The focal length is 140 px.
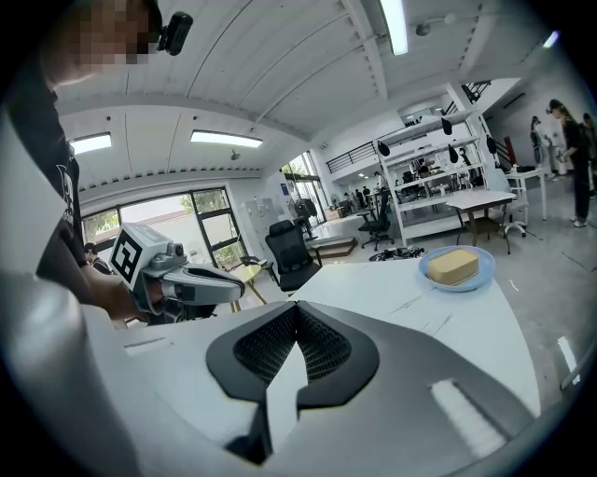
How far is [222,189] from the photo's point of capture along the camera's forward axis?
3548 mm

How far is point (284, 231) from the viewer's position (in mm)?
1881

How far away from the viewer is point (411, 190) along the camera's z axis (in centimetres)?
443.5

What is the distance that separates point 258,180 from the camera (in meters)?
4.26

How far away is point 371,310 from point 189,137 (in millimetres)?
2941

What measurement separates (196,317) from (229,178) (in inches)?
157.30

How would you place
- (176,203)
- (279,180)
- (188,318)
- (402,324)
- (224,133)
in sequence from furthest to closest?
(279,180)
(176,203)
(224,133)
(402,324)
(188,318)

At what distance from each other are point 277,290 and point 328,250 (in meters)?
1.46

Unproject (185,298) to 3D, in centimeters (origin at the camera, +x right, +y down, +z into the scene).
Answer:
(-13.9, 7.9, 13.5)

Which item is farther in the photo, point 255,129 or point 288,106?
point 255,129

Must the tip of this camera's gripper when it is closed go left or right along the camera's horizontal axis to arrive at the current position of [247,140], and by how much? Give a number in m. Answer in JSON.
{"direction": "left", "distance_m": 0.825}

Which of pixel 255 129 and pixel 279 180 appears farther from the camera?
pixel 279 180

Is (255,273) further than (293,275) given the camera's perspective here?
No

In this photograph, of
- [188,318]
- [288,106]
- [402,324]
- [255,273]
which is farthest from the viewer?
[288,106]

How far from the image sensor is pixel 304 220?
15.564ft

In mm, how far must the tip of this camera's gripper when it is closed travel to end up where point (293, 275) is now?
1595

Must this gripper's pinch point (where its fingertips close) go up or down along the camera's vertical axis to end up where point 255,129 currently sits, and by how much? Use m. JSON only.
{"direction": "up", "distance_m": 2.005}

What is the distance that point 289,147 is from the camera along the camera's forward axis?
3.33 metres

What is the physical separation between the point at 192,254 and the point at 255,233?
57.26 inches

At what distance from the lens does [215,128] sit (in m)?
1.76

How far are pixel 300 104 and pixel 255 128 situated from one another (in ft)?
3.02

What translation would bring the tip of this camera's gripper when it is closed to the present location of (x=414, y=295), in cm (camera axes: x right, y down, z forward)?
(33.6, 12.5, 21.1)

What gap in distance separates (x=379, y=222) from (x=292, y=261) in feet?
5.80

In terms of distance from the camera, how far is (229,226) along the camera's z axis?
11.975ft

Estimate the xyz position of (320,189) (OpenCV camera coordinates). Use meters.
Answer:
(0.873, -1.818, 5.626)

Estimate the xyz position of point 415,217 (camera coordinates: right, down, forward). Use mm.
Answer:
(2673, -370, 2696)

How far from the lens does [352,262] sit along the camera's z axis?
235.9cm
